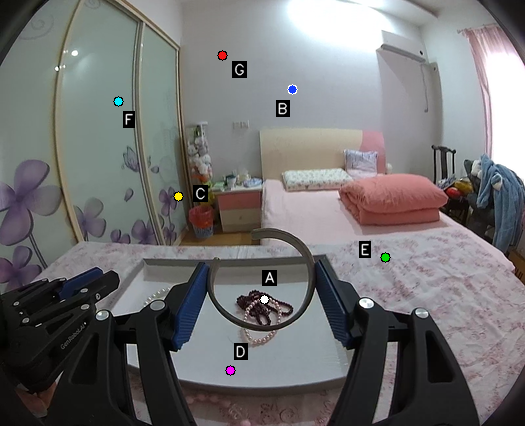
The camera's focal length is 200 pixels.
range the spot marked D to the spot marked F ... 1.58 m
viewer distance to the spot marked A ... 0.26 m
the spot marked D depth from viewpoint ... 0.16 m
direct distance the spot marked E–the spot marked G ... 2.48 m
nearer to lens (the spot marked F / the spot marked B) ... the spot marked F
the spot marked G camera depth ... 1.77 m
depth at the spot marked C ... 2.01 m
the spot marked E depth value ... 0.33 m
